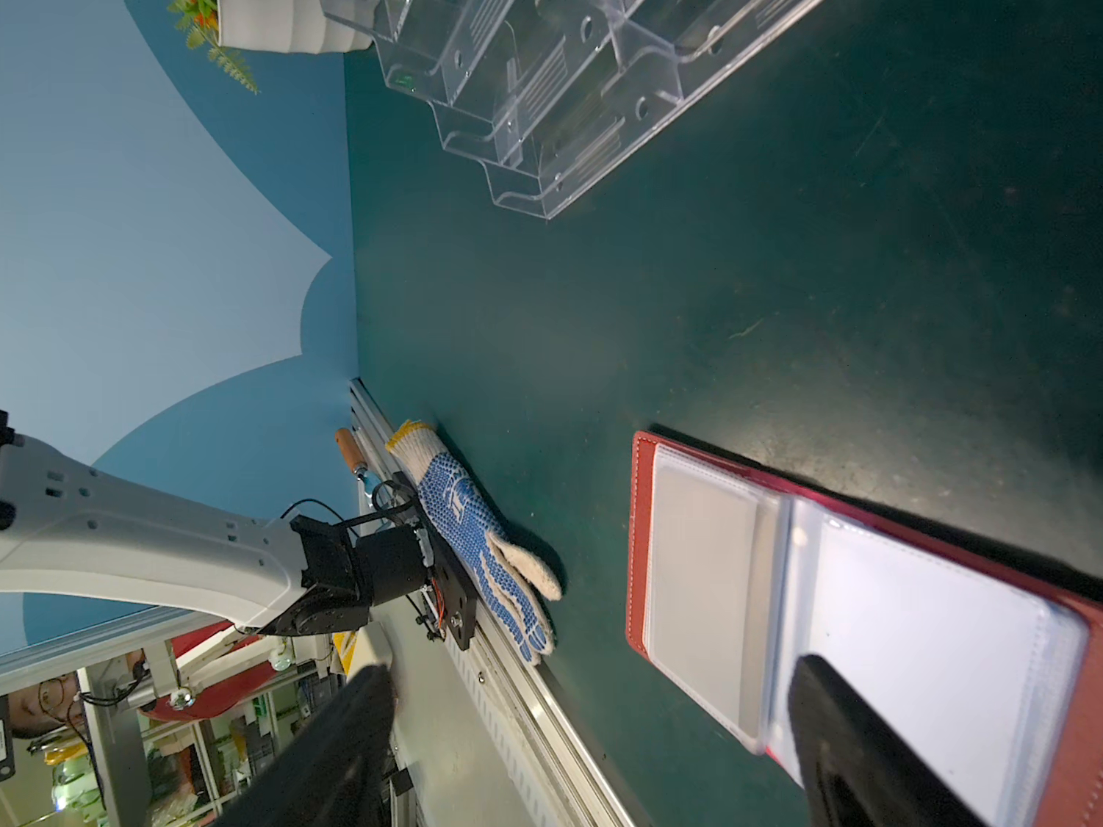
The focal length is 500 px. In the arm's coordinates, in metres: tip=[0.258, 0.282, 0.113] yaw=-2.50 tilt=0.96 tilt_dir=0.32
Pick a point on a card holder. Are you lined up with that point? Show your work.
Card holder: pixel (893, 610)
Spot straight below the gripper: (842, 561)
Offset right in the picture ≈ 0.015 m
Offset up in the picture ≈ -0.008 m
Picture right, in the arm's axes = (cos(yaw), sin(yaw)) = (cos(-2.50), sin(-2.50)) = (-0.801, -0.598)
Picture up, in the arm's axes = (-sin(yaw), cos(yaw)) = (0.598, -0.801)
Move = offset right · picture right + offset up · picture up = 0.015 · (-0.801, -0.598) + (-0.008) · (0.598, -0.801) = (-0.017, -0.003) m
New position = tip + move = (0.258, 0.282) + (-0.017, -0.003) = (0.241, 0.279) m
Length of the move = √((-0.017)² + (-0.003)²) = 0.017 m
Lined up (within 0.02 m)? 0.017 < 0.02, so yes
